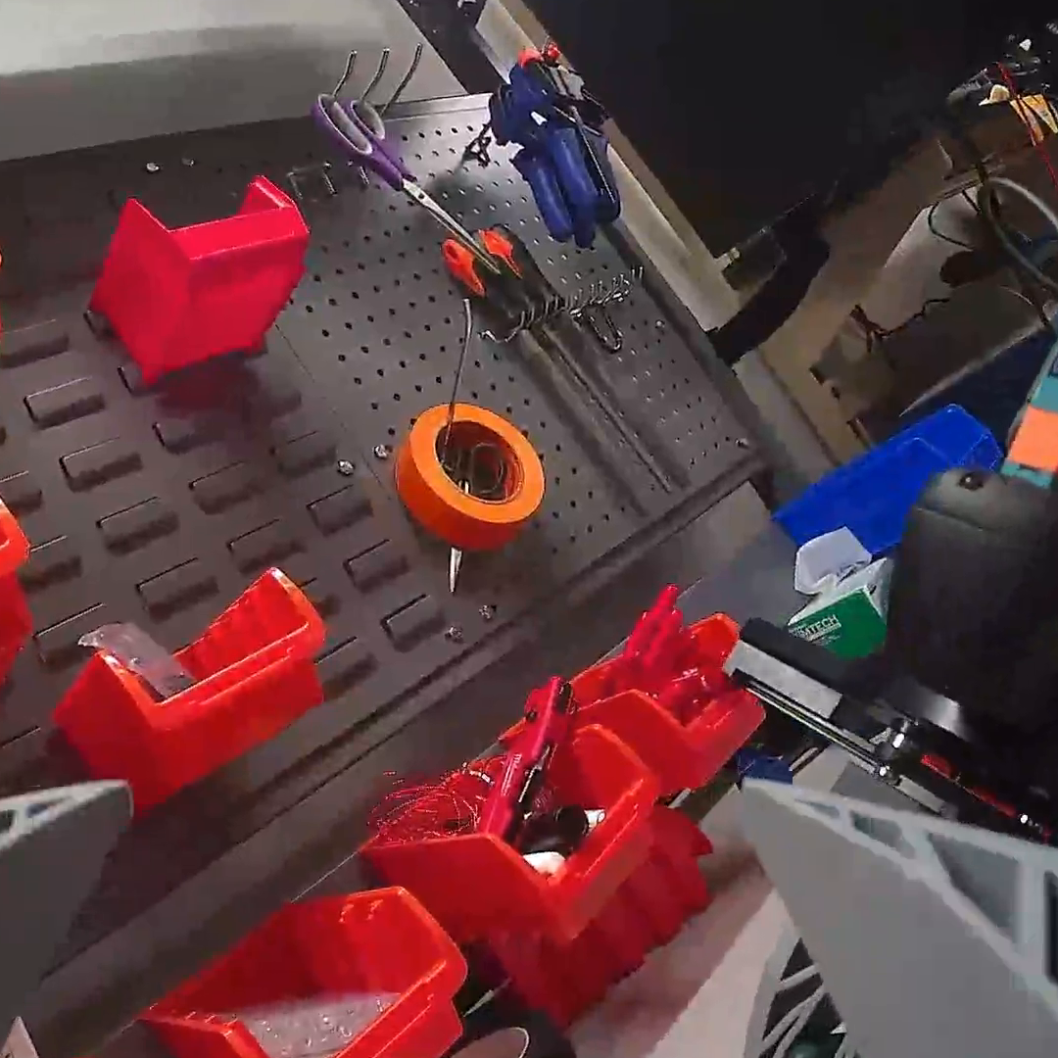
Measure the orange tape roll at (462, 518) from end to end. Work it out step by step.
Physical size ≈ 11.5 cm
Endpoints: (412, 426), (523, 525)
Apparent size = √((523 − 412)² + (525 − 426)²) = 149 px
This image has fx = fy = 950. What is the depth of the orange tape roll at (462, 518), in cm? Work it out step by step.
Distance from the camera = focal length × physical size / apparent size = 950 × 11.5 / 149 = 73.3 cm
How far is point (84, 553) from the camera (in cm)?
60.4
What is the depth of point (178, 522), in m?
0.646
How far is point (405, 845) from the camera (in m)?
0.529
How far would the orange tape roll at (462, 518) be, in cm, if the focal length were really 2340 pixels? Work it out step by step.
Distance from the camera = focal length × physical size / apparent size = 2340 × 11.5 / 149 = 180.6 cm
